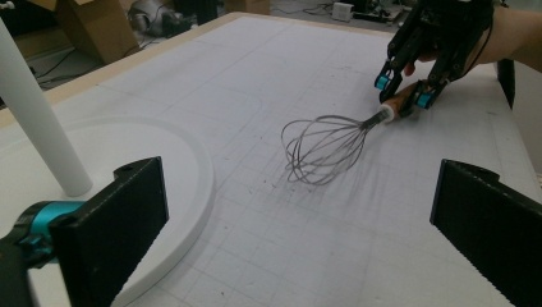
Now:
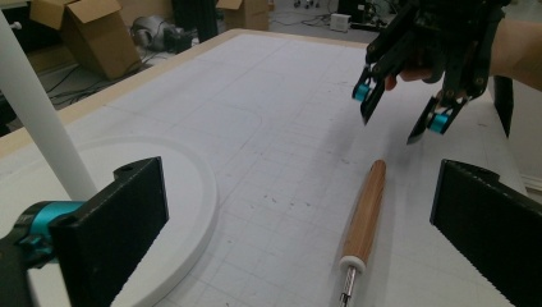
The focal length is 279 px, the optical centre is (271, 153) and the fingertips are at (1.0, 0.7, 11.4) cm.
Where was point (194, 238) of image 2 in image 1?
[188, 224]
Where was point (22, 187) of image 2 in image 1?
[6, 167]
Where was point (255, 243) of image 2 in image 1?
[252, 230]
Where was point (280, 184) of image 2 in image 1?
[280, 169]
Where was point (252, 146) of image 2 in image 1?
[251, 129]
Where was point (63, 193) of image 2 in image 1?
[50, 177]
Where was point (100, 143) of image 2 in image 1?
[91, 124]
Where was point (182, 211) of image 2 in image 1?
[176, 196]
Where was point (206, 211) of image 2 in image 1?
[201, 196]
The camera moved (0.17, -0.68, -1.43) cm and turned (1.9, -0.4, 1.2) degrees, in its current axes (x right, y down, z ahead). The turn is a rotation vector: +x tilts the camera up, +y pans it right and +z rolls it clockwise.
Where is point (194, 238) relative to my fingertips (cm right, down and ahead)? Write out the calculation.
In image 1: (188, 224)
Lens distortion: small
With the camera's turn undone = (188, 224) rotated by (-1.9, 0.4, -1.2) degrees = (191, 236)
Shift in x = 191 - 194 = -3 px, too small to triangulate
Estimated depth: about 20.2 cm
Right of the camera = (x - centre x) * depth / focal length = (194 - 271) * 20.2 / 279 = -5.6 cm
Down from the camera = (y - centre y) * depth / focal length = (238 - 153) * 20.2 / 279 = 6.2 cm
From the fingertips = (right, down, depth) - fingertips = (-5.6, 6.2, 20.2) - (1.0, 0.7, 11.4) = (-6.6, 5.5, 8.8) cm
Is that point where the fingertips would close? no
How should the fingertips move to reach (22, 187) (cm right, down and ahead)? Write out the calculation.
In image 1: (6, 167)
Lens distortion: small
With the camera's turn undone = (6, 167) rotated by (-1.9, 0.4, -1.2) degrees = (9, 182)
Shift in x = 9 - 22 = -13 px
Pixels from centre = 9 - 271 = -262 px
Depth = (focal length * move right - pixels from centre * move ahead) / shift = (279 * 0.17 - (-262) * (-1.43)) / (-13) = (47.43 - 374.66) / (-13) = -327.23 / (-13) = 25.2 cm
Right of the camera: about -22.8 cm
Down from the camera: about 3.1 cm
From the fingertips = (right, down, depth) - fingertips = (-22.8, 3.1, 25.2) - (1.0, 0.7, 11.4) = (-23.8, 2.4, 13.8) cm
Is that point where the fingertips would close? no
